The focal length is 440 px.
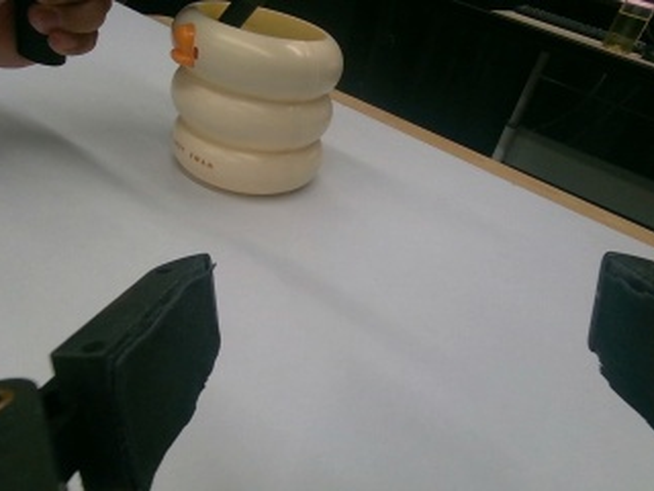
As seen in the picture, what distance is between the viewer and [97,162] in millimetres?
294

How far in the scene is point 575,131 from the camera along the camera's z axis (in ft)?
4.99

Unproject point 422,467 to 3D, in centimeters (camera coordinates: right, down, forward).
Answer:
(3.7, 8.6, 16.9)

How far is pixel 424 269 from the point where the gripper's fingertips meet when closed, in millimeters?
168

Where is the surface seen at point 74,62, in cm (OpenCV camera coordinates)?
(-22.7, -16.6, 41.8)

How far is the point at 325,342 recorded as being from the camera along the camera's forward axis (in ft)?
0.69

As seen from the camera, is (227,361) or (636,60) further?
(636,60)

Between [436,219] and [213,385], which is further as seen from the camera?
[436,219]

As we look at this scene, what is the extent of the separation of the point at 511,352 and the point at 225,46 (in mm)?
224

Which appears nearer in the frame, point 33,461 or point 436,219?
point 33,461

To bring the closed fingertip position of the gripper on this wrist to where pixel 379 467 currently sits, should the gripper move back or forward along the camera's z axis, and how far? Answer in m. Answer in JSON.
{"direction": "forward", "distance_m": 0.055}

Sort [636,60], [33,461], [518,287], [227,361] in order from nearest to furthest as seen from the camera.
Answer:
[33,461]
[227,361]
[518,287]
[636,60]

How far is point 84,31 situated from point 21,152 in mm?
86

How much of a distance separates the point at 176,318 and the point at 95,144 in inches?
11.03

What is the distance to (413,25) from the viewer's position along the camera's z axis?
5.152 feet

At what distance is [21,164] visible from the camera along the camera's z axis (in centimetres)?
27.5

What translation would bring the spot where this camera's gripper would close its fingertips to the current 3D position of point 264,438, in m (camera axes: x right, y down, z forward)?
(-0.041, 0.064, 0.056)

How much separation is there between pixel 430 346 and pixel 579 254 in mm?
189

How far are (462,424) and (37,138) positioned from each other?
0.31 metres

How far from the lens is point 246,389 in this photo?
183mm

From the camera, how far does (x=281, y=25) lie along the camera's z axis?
0.31 m

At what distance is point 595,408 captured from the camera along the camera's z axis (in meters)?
0.21

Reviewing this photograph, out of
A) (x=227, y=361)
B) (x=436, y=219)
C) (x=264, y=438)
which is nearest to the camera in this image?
(x=264, y=438)

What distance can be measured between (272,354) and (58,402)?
0.14 meters

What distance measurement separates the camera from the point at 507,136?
1613 millimetres

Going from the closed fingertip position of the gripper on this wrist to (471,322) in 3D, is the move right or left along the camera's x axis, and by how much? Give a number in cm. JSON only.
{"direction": "right", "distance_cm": 6.3}

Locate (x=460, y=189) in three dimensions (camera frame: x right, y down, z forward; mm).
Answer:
(118, -49, 381)
